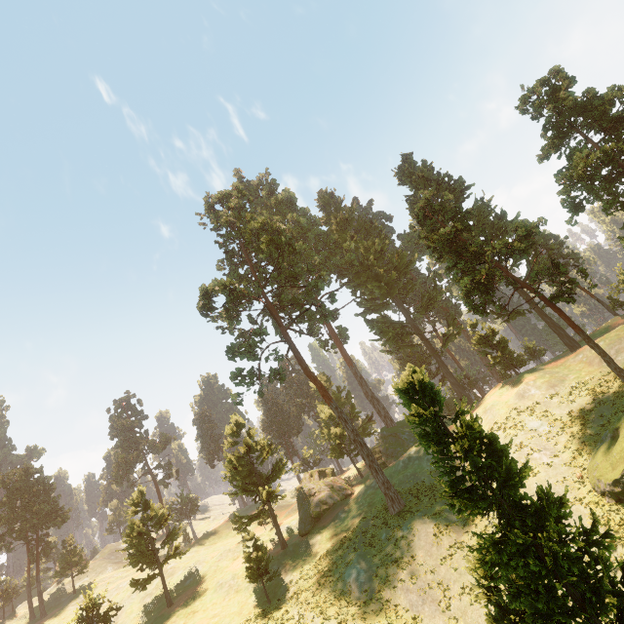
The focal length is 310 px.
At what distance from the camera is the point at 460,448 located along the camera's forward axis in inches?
481

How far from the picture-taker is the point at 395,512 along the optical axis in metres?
30.4

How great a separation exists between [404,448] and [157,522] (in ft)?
112

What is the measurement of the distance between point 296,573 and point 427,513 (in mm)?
14542

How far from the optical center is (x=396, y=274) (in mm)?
51781

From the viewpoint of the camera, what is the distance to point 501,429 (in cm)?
3152

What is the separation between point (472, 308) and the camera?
28.3 meters

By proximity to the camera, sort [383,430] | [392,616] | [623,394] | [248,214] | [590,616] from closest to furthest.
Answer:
[590,616] → [392,616] → [623,394] → [248,214] → [383,430]

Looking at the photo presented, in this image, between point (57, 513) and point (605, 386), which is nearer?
point (605, 386)

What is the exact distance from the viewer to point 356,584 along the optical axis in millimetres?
26047

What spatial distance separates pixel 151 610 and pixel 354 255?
186 feet

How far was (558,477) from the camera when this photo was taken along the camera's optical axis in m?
23.7

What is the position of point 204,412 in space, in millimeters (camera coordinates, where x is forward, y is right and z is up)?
(76625, -26460, -24783)

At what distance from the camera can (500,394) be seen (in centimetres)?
3838

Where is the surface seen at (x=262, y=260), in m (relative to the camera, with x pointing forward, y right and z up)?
(43.44, -6.85, 7.13)

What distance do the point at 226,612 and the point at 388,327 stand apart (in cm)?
4291

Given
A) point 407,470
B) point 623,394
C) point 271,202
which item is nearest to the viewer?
point 623,394

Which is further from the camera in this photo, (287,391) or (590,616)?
(287,391)

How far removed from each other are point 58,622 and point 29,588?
41.6 ft

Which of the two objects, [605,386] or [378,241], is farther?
[378,241]

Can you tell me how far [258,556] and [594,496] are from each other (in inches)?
1111

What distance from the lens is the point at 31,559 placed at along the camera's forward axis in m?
54.2

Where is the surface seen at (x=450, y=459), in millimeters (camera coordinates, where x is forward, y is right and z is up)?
(12531, 5580, -5933)
